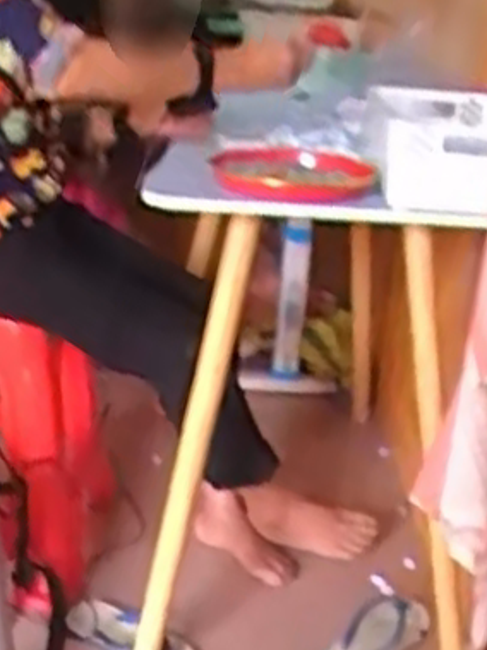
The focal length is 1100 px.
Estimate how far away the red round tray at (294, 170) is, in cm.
144.9
